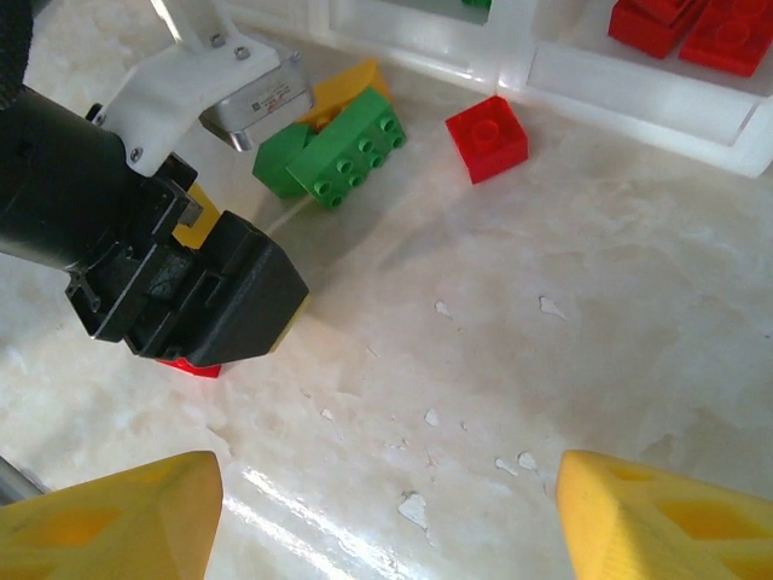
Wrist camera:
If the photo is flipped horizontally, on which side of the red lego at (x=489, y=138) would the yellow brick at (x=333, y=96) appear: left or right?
Right.

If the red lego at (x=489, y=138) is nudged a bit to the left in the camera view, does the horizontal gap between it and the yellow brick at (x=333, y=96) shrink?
Yes.

